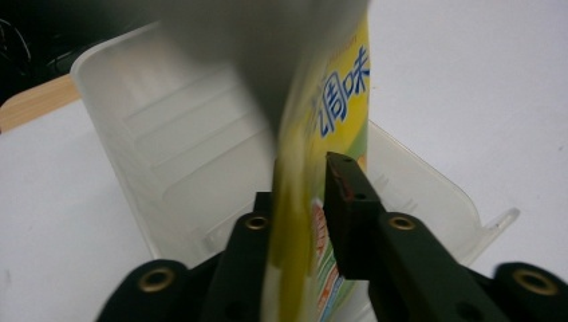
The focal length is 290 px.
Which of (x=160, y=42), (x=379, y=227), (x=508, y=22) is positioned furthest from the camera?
(x=508, y=22)

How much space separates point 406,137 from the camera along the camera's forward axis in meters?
0.25

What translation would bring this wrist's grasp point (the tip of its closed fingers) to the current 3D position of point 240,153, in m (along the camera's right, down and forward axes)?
(-0.046, -0.014, 0.132)

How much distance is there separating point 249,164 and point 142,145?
0.286 feet

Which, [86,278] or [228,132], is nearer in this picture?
[86,278]

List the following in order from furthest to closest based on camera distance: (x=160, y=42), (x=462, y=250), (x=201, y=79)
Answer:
1. (x=201, y=79)
2. (x=160, y=42)
3. (x=462, y=250)

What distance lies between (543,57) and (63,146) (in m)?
0.47

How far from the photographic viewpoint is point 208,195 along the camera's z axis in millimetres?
224

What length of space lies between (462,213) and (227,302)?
205 mm

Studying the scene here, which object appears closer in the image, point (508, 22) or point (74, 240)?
point (74, 240)

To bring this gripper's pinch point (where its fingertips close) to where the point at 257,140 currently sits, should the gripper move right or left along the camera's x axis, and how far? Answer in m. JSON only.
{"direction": "left", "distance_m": 0.032}

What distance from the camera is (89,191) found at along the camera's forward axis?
0.24 meters

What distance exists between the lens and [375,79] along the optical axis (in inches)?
11.36

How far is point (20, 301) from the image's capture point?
194mm

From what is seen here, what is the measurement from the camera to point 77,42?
1595mm

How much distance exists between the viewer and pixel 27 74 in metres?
1.31

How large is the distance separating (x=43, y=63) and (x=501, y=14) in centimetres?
187.9

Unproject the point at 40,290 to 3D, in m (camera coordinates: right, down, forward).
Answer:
(-0.166, 0.088, 0.197)

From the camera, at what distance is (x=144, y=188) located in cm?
22.7

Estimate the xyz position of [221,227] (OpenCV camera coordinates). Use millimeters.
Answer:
(-45, 47, 209)

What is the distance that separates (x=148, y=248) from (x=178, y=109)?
4.55 inches

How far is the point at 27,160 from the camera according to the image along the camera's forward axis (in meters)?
0.27

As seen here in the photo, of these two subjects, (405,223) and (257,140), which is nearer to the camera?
(405,223)

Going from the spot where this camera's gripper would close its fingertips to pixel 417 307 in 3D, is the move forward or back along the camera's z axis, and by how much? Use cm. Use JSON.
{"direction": "back", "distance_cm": 6.2}

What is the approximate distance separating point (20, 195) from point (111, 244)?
4.17 inches

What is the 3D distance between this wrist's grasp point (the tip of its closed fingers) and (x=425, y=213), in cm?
13.4

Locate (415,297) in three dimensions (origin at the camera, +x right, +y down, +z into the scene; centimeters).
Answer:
(2.4, 2.4, 5.2)
